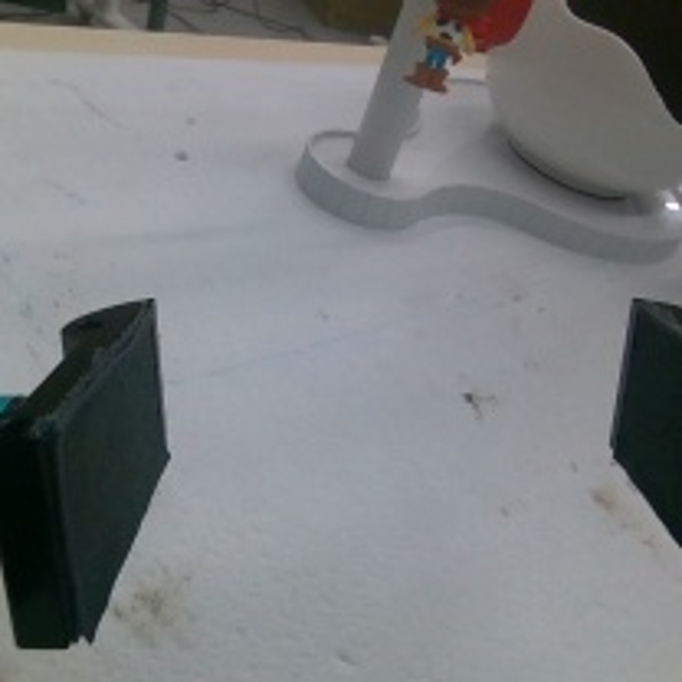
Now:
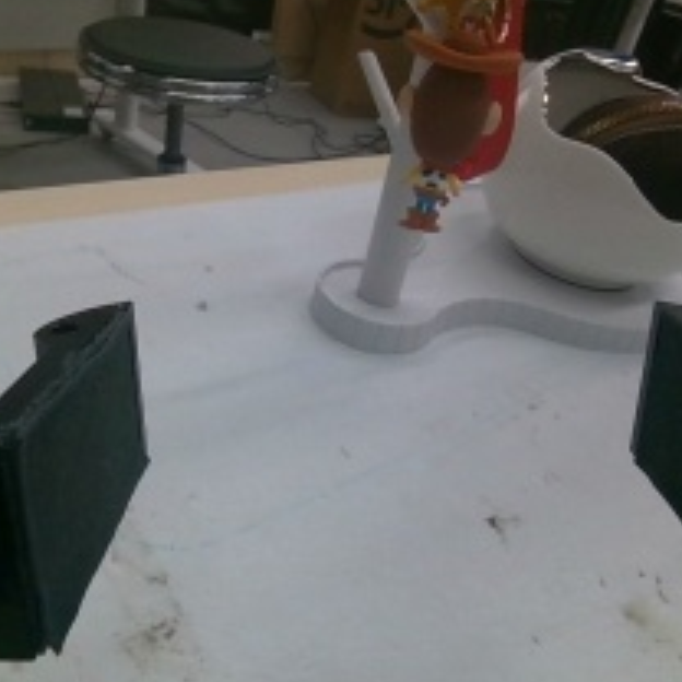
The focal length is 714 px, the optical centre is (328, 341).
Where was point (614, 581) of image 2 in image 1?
[585, 467]
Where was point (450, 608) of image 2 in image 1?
[421, 472]
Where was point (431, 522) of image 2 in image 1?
[406, 391]
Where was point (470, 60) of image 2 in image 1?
out of view
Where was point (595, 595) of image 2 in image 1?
[565, 477]
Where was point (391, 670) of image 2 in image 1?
[356, 523]
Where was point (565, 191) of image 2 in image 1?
[576, 81]
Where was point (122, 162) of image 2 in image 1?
hidden
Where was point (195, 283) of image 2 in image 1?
[175, 134]
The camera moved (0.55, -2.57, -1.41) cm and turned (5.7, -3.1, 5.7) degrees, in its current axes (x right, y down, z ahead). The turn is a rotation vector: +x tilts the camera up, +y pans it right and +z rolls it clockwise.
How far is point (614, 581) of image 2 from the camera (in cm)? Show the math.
Match in image 1: (585, 467)
Lens distortion: small
Corrected for the turn = (585, 467) rotated by (-5.7, 3.1, -5.7) degrees = (651, 516)
Disparity in y = 516 - 581 = -65 px
Pixels from centre = 516 - 341 = 175 px
Depth = (focal length * move down - pixels from centre * move ahead) / disparity = (714 * (-2.57) - 175 * (-1.41)) / (-65) = (-1834.98 - (-246.75)) / (-65) = -1588.23 / (-65) = 24.4 cm
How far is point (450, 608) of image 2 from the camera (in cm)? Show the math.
Match in image 1: (421, 472)
Lens distortion: small
Corrected for the turn = (421, 472) rotated by (-5.7, 3.1, -5.7) degrees = (480, 536)
Disparity in y = 536 - 608 = -72 px
Pixels from centre = 536 - 341 = 195 px
Depth = (focal length * move down - pixels from centre * move ahead) / disparity = (714 * (-2.57) - 195 * (-1.41)) / (-72) = (-1834.98 - (-274.95)) / (-72) = -1560.03 / (-72) = 21.7 cm
